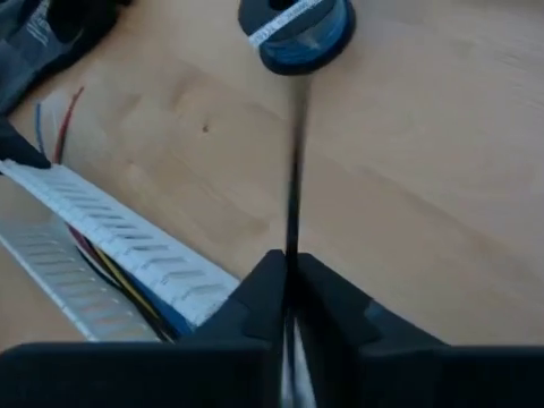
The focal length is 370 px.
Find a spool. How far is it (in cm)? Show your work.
Pixel: (300, 32)
Edge pixels: (249, 37), (350, 37)
Apparent size = 350 - 249 = 101 px
Actual size ≈ 6.3 cm
Distance from the camera = focal length × actual size / apparent size = 370 × 6.3 / 101 = 23.1 cm
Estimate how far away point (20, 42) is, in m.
0.40
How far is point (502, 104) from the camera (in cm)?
17.8
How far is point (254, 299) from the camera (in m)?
0.07
